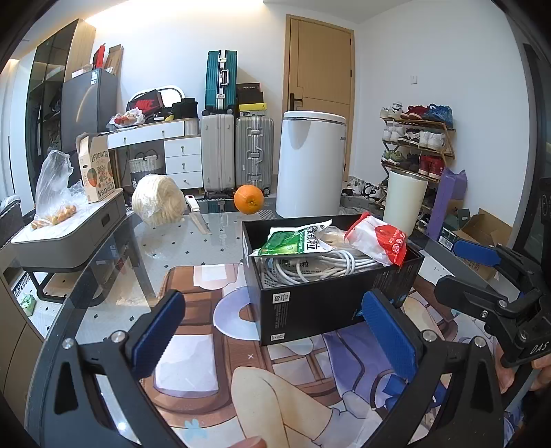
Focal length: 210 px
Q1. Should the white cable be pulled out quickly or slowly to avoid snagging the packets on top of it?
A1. Slowly

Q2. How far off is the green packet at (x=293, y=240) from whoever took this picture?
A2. ~18.7 cm

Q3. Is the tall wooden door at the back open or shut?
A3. The wooden door is shut.

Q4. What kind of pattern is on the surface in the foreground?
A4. Large multicoloured shapes

